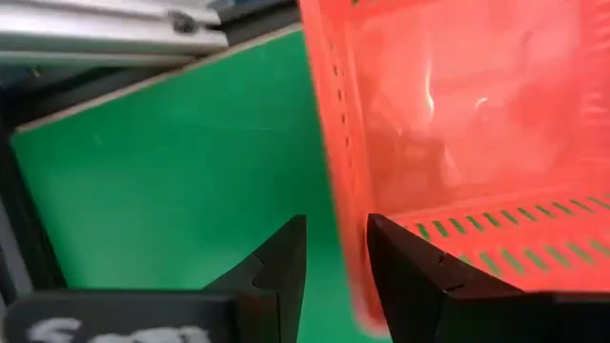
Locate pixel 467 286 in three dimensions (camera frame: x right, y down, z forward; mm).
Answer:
(31, 22, 59)

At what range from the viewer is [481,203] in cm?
14.4

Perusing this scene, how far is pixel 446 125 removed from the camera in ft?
0.47

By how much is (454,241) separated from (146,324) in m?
0.13

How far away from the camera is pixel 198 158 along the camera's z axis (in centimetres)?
13.9

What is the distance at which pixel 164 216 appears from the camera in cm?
13.7

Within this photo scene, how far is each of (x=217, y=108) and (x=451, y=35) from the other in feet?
0.37

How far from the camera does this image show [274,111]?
141 millimetres

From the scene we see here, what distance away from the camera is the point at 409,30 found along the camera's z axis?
141mm

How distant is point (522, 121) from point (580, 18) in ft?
0.17

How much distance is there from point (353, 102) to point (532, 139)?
8.7 centimetres

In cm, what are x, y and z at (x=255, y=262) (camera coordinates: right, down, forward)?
(-1.1, 2.0, 6.9)

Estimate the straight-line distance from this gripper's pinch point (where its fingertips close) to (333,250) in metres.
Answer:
0.04

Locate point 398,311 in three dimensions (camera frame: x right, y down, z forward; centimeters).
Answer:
(2.4, 3.5, 7.9)

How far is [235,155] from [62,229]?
0.271 feet

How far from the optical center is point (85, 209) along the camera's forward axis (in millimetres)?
136

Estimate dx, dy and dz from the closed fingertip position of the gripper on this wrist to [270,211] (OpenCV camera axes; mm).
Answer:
(-27, -1, 31)

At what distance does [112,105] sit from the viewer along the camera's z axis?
13.8cm

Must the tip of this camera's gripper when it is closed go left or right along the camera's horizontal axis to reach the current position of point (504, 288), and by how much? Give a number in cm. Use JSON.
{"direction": "right", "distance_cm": 2.7}

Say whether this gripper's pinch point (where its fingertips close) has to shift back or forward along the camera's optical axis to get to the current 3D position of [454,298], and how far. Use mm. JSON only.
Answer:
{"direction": "back", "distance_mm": 54}

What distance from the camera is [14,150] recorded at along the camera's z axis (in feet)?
0.44

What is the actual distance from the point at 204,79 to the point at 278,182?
58mm
